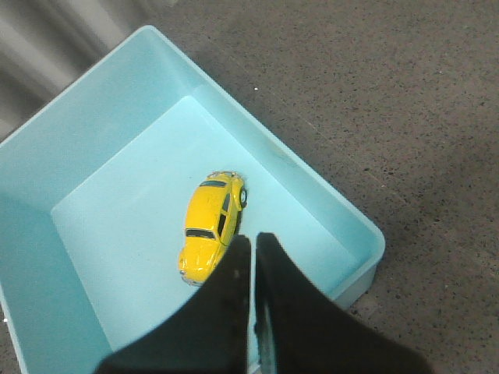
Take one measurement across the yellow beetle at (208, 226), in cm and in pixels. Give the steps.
Real span ~ 10.8 cm
Opposite edges: (185, 281), (231, 172)
Apparent span = sqrt((231 - 185)**2 + (281 - 172)**2) = 118 px
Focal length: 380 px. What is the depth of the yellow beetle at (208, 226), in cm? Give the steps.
Depth = focal length * real span / apparent span = 380 * 10.8 / 118 = 34.8 cm
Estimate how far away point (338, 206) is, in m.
0.261
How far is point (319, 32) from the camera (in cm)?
46.1
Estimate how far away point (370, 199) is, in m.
0.348
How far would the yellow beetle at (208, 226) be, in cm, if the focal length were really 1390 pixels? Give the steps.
Depth = focal length * real span / apparent span = 1390 * 10.8 / 118 = 127.2 cm
